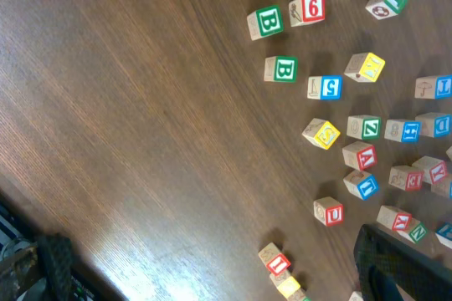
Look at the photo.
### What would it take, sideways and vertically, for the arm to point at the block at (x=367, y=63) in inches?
right by 8.5; up by 0.7

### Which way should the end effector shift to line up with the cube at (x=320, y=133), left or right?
right

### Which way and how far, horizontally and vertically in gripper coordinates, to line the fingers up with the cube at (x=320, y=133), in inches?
right by 6.2; down by 2.7

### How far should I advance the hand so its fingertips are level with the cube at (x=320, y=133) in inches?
10.8

